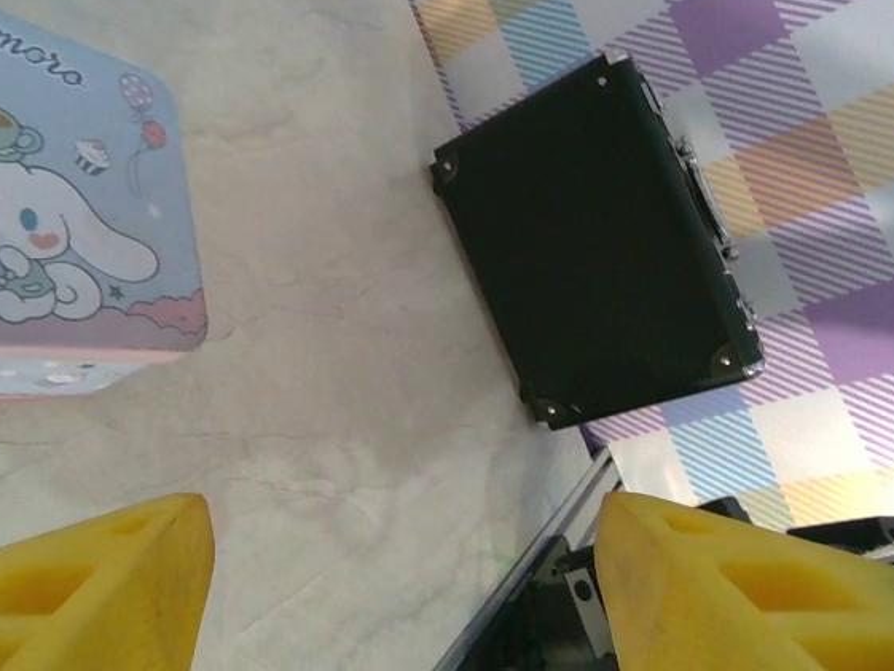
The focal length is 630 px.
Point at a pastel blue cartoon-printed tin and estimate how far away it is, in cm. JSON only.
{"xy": [48, 257], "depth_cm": 20.8}
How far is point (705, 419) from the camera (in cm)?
70.7
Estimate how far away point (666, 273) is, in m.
0.519
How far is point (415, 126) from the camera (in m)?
0.654
